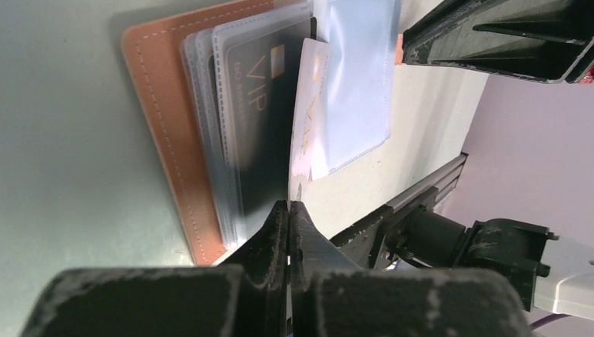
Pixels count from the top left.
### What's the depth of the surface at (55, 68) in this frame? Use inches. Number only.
3.2

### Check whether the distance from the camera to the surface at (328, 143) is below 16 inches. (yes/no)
yes

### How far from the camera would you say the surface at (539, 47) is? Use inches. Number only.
6.8

